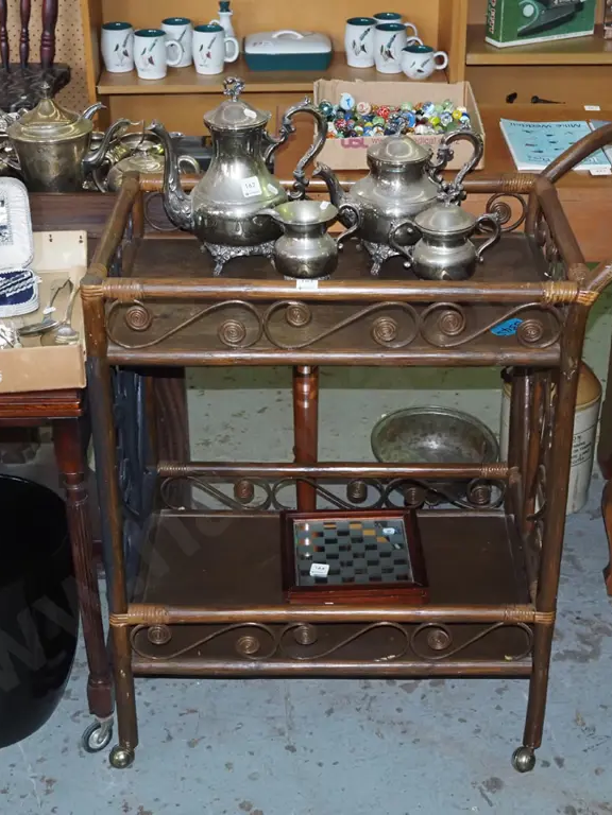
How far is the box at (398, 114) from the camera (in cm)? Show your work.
Edge pixels: (328, 126), (483, 126)
Actual size ~ 28.5 cm
Apparent size = 483 - 328 = 155 px
Focal length ~ 1450 px
Depth = focal length * actual size / apparent size = 1450 * 28.5 / 155 = 266.6 cm
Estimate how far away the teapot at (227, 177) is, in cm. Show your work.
Edge pixels: (225, 78), (224, 264)
Actual size ~ 27.6 cm
Apparent size = sqrt((225 - 224)**2 + (264 - 78)**2) = 186 px
Depth = focal length * actual size / apparent size = 1450 * 27.6 / 186 = 215.2 cm
